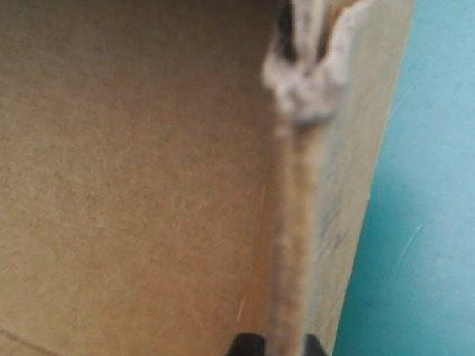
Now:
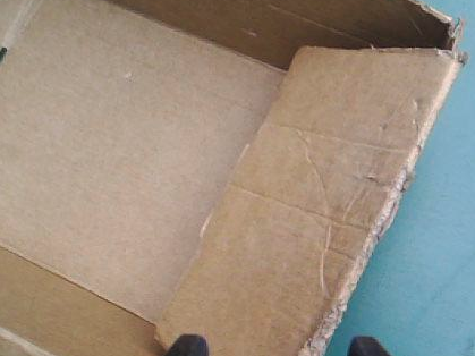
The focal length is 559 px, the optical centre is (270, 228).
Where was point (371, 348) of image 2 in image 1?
on the gripper
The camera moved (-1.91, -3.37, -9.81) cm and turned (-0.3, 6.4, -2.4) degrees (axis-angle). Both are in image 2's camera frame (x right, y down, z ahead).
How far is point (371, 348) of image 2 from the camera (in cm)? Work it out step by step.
Match in image 1: it moves with the camera, so can't triangulate
Depth ≈ 11.1 cm
